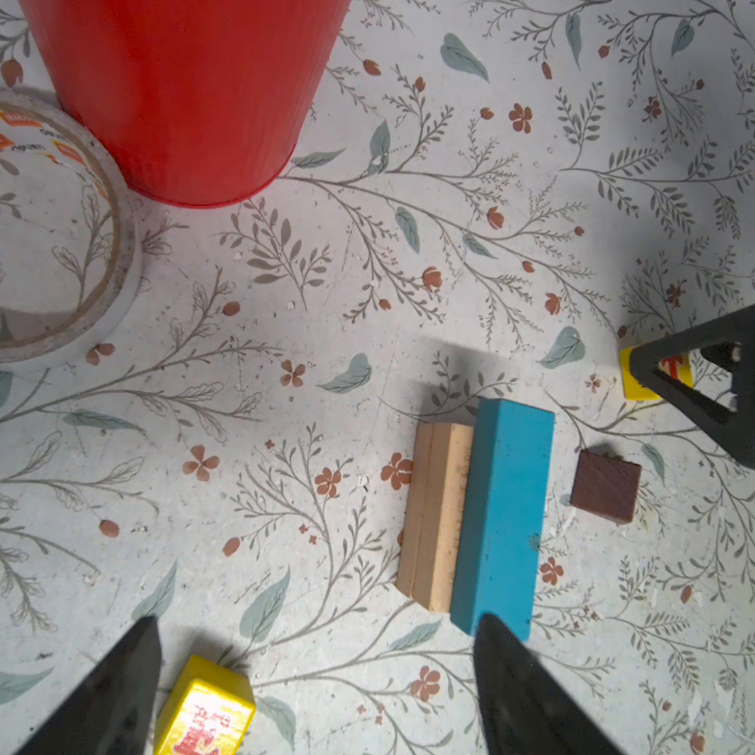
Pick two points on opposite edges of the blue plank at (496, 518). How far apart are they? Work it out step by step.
Physical size ≈ 3.3 cm
Edges: (463, 514), (542, 524)
Size in the image = √((542 - 463)² + (524 - 514)²) = 80 px
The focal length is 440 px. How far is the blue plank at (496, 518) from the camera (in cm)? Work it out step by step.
Distance from the camera = focal length · physical size / size in the image = 440 · 3.3 / 80 = 18.1 cm
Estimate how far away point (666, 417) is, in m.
0.269
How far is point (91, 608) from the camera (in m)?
0.173
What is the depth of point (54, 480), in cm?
17.2
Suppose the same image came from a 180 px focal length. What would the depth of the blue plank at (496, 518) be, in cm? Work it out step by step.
Distance from the camera = focal length · physical size / size in the image = 180 · 3.3 / 80 = 7.4 cm
